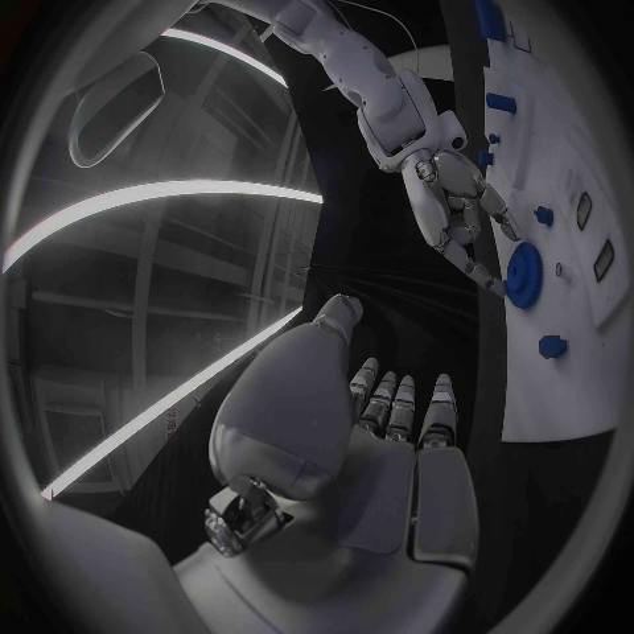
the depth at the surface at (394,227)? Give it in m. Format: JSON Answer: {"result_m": 1.09}
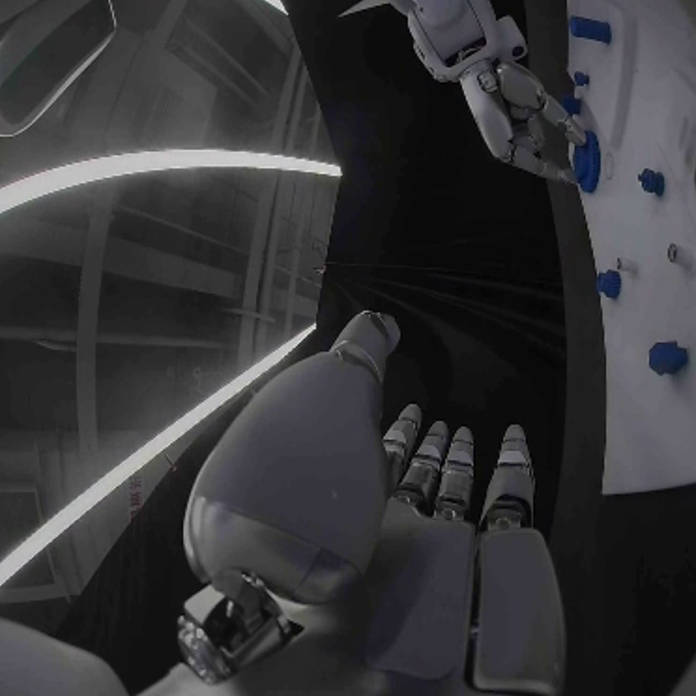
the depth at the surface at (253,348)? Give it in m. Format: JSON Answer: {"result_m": 2.11}
